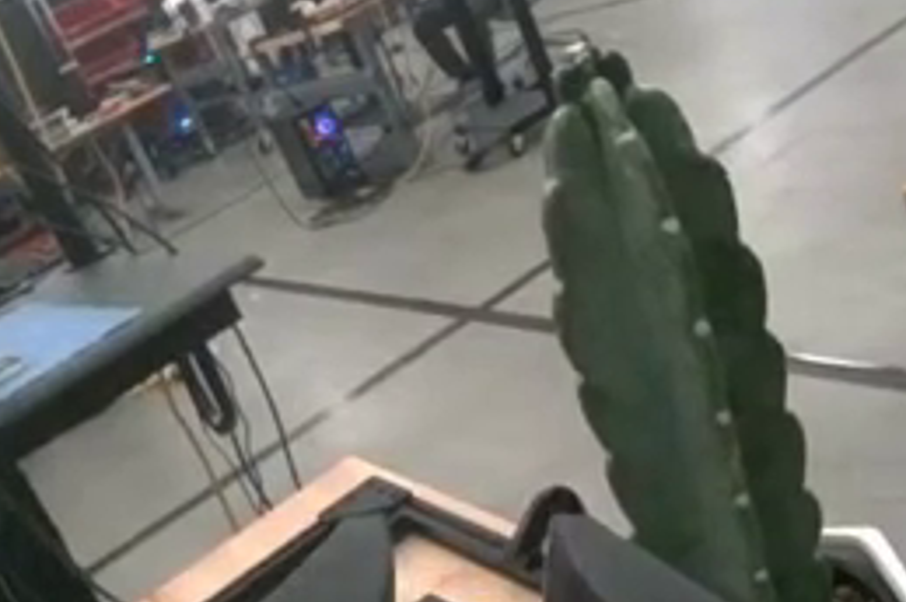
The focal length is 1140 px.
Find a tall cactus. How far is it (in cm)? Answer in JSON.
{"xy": [641, 183], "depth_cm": 35.2}
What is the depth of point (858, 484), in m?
2.179
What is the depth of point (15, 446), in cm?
116.2
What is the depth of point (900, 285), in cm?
276.7
